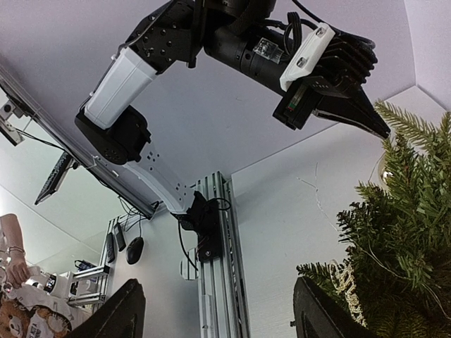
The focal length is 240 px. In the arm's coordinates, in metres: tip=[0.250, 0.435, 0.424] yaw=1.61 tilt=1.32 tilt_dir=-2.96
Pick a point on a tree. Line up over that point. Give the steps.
Tree: at (402, 232)
Going straight down, the gripper lands: below the picture
Error right in the picture ≈ 0.099 m
Error up in the picture ≈ 0.029 m
Picture right, in the arm's axes = (cos(yaw), sin(yaw)) = (cos(1.61), sin(1.61)) = (-0.039, 0.999)
Picture up, in the arm's axes = (-sin(yaw), cos(yaw)) = (-0.999, -0.039)
Move = error right * picture right + error up * picture up = 0.099 * (-0.039, 0.999) + 0.029 * (-0.999, -0.039) = (-0.033, 0.098) m
New position = tip + move = (0.250, 0.435) + (-0.033, 0.098) = (0.217, 0.533) m
Length of the move = sqrt((-0.033)^2 + 0.098^2) = 0.103 m
Lined up before the move (within 0.02 m)? 0.103 >= 0.02, so no
